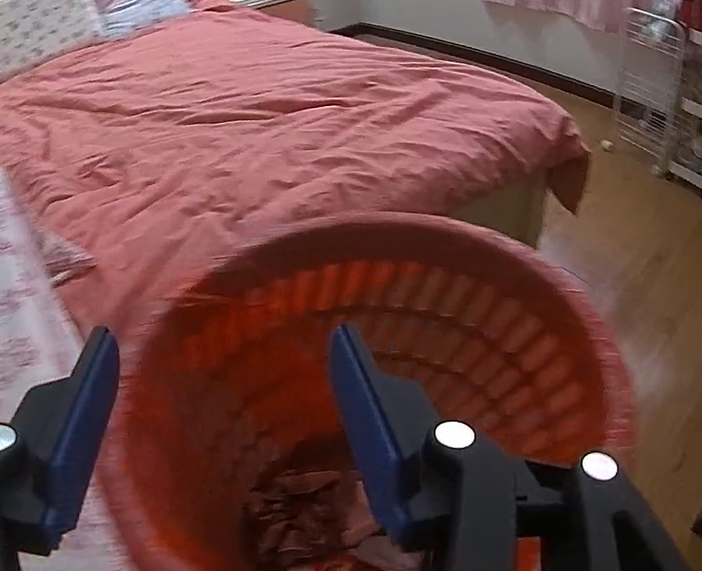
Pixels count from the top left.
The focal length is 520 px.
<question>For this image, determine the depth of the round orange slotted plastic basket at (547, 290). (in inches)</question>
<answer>I'd say 11.6 inches.</answer>
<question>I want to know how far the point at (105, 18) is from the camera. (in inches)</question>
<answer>71.0 inches or so.</answer>
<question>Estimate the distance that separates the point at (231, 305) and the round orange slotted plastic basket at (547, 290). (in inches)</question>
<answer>Close to 7.8 inches.</answer>
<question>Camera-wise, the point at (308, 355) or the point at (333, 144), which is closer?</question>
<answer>the point at (308, 355)</answer>
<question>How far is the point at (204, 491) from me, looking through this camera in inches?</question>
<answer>Roughly 12.6 inches from the viewpoint.</answer>
